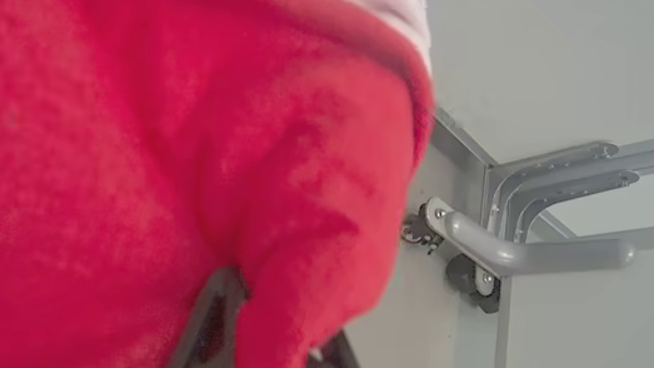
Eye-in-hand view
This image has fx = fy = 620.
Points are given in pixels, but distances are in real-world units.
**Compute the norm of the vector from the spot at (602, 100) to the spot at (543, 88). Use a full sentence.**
The 3D distance between the spot at (602, 100) and the spot at (543, 88) comes to 7.6 cm.

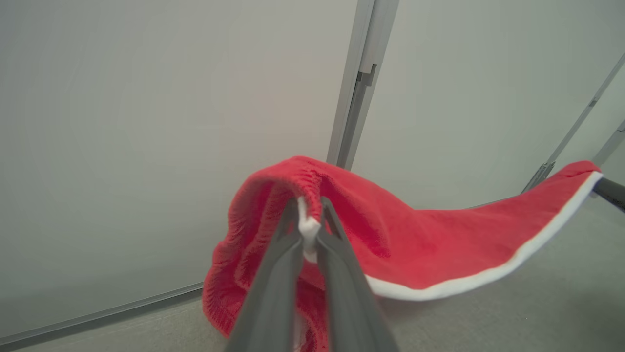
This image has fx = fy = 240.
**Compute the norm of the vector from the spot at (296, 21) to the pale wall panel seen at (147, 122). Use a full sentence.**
The 3D distance between the spot at (296, 21) and the pale wall panel seen at (147, 122) comes to 22.2 cm.

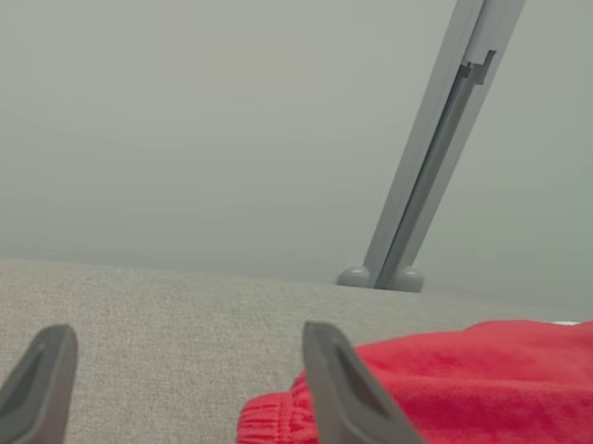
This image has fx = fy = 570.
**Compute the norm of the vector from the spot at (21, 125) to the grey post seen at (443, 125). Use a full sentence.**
The 3D distance between the spot at (21, 125) and the grey post seen at (443, 125) comes to 44.6 cm.

